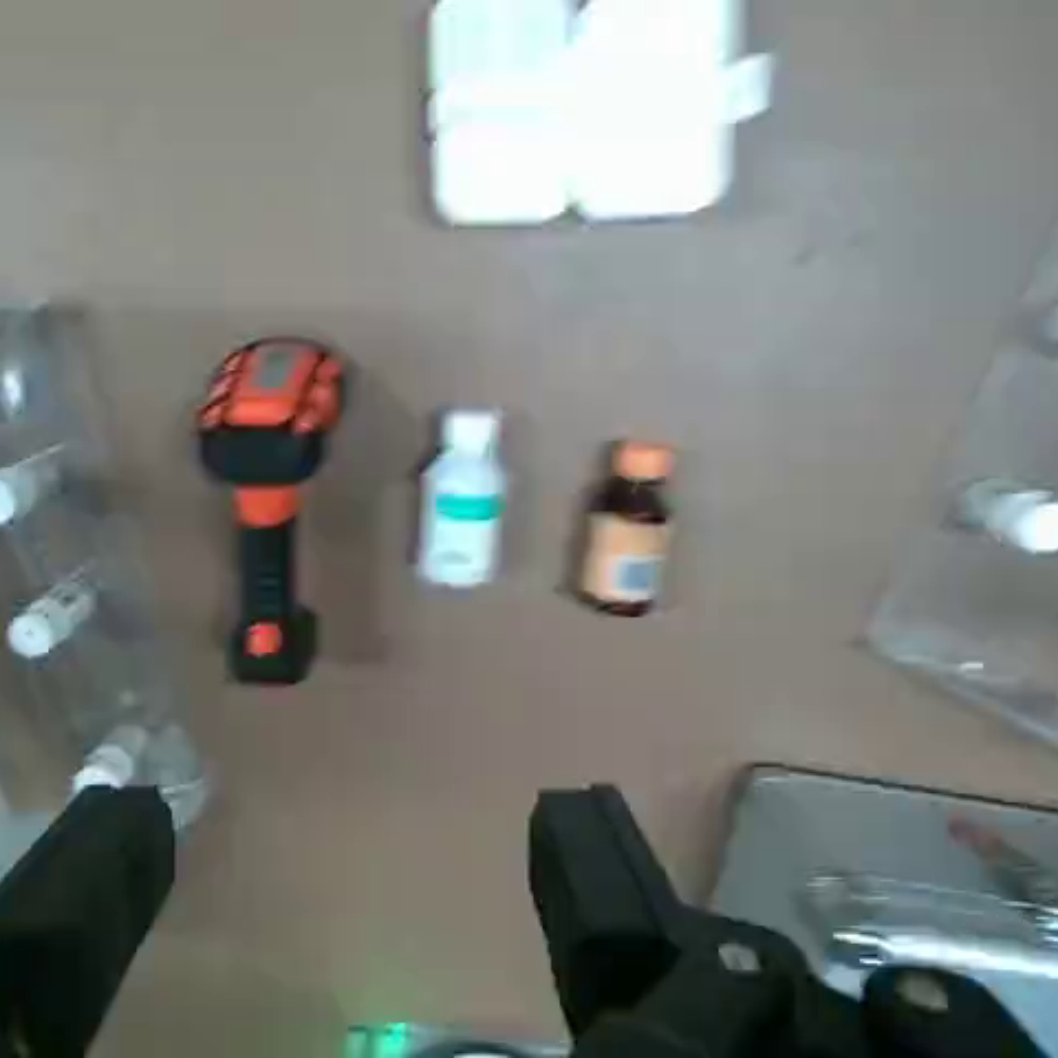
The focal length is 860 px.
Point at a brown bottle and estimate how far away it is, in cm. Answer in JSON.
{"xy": [629, 512], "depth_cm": 50.5}
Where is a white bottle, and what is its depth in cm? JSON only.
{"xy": [461, 505], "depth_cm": 49.3}
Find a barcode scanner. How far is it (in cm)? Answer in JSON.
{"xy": [272, 408], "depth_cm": 42.9}
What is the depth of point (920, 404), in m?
0.50
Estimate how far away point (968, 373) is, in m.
0.50
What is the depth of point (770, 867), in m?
0.49
